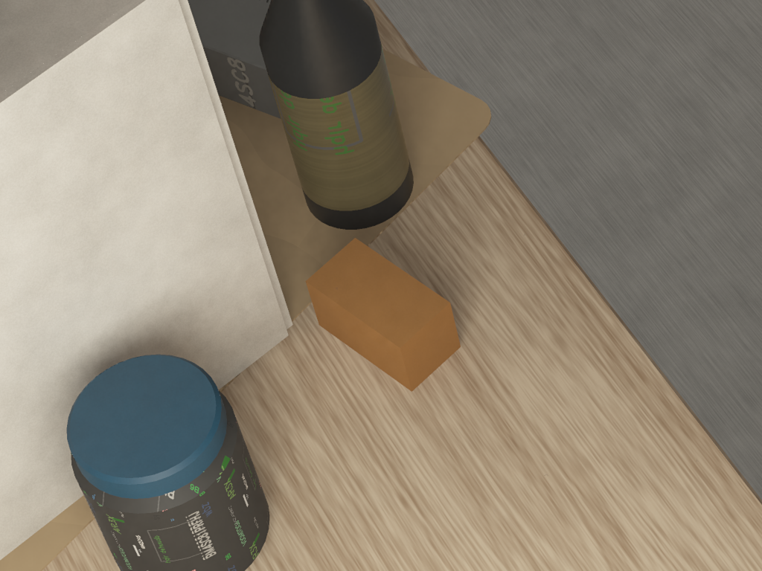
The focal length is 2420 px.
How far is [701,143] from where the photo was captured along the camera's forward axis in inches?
79.92

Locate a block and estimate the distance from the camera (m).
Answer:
(383,314), 1.141 m

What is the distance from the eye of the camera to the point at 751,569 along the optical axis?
1.062 m

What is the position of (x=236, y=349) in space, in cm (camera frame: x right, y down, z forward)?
(-7.0, 3.1, 116.5)

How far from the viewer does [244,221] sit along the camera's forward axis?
111.7 centimetres

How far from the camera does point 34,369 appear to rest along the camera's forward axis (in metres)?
1.075

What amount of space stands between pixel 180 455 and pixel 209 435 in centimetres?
1.5

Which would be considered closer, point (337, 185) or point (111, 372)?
point (111, 372)

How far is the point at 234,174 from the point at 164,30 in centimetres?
10.1

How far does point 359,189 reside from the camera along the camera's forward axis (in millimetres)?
1199

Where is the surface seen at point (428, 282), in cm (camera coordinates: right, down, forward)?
(2.4, -0.2, 119.4)

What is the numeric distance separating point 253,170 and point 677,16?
37.11 inches

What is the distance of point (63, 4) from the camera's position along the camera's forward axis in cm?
100.2

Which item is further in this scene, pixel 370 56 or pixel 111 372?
pixel 370 56

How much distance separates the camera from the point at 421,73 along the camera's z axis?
128.2cm

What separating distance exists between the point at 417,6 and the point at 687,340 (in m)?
0.460

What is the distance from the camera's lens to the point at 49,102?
99.1cm

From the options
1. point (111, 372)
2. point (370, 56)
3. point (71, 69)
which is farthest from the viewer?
point (370, 56)
